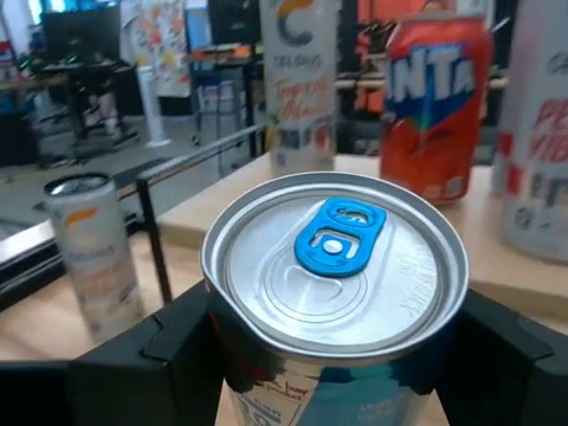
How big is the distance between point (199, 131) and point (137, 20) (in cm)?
187.9

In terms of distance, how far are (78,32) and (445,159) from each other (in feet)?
16.491

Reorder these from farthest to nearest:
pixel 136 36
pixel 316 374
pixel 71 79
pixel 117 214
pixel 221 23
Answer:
pixel 136 36, pixel 71 79, pixel 221 23, pixel 117 214, pixel 316 374

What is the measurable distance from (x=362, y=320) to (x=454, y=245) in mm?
27

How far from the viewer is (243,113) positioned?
365.2 cm

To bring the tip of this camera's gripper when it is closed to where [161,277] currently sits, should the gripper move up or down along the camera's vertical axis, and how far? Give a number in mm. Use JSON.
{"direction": "down", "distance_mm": 30}

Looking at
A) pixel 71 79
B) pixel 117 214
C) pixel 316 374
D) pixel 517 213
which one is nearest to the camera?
pixel 316 374

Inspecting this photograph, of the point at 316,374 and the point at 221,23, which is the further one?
the point at 221,23

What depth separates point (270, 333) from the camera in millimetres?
66

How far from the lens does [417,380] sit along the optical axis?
0.071 metres

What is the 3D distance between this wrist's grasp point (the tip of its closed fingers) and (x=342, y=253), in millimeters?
33

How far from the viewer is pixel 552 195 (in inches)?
7.31

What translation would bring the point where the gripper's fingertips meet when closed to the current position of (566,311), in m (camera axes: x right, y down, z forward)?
(0.122, 0.028, 0.069)

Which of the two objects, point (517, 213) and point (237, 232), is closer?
point (237, 232)

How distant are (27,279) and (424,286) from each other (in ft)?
1.673

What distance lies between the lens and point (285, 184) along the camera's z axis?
9.4 centimetres

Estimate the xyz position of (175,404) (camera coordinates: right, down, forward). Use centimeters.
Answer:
(-1.7, 3.0, 6.1)

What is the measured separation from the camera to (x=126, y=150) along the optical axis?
427.5 cm

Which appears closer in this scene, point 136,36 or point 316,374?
point 316,374

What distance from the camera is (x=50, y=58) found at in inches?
162.68

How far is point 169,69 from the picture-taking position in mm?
5250

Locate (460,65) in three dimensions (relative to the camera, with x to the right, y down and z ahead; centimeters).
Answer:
(10.4, -8.7, 22.3)

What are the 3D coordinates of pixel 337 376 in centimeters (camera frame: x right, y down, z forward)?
(0.9, 2.8, 6.4)

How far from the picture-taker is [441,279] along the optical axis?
75 mm

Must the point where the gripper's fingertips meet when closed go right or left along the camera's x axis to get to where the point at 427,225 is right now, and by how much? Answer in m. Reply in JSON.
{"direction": "right", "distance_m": 0.019}

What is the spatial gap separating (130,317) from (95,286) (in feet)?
0.167

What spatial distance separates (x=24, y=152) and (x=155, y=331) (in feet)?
15.459
